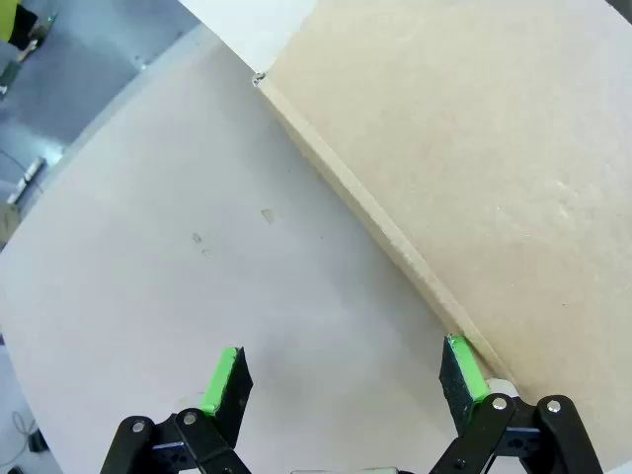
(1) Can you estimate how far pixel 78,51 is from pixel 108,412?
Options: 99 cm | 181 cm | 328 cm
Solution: 181 cm
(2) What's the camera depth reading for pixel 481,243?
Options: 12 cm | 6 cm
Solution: 12 cm
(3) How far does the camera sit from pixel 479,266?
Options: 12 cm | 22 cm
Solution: 12 cm
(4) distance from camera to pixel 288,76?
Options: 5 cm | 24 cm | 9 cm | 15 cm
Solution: 15 cm
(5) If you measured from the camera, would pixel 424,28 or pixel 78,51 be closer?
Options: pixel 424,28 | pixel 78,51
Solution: pixel 424,28
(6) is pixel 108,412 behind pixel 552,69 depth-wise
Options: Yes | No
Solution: Yes
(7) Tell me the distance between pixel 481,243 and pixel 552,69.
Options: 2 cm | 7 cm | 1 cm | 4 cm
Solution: 7 cm
